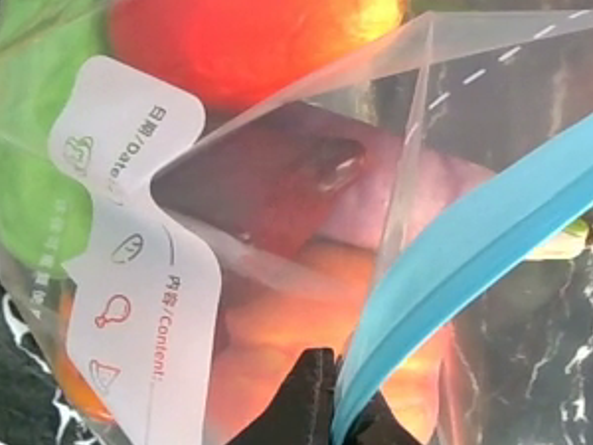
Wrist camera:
Input: How much distance separates the camera from the surface at x=184, y=2?
[A] 23.2 cm
[B] 175.7 cm
[C] 89.5 cm
[D] 45.6 cm
Output: A
Input: Please compute the straight-line distance between the surface at x=550, y=418 and the surface at x=420, y=303.
[A] 111.5 cm
[B] 65.6 cm
[C] 38.6 cm
Output: C
Input: Give me the depth of the surface at x=382, y=356.
[A] 3.9 cm
[B] 10.4 cm
[C] 6.3 cm
[D] 2.3 cm
Output: B
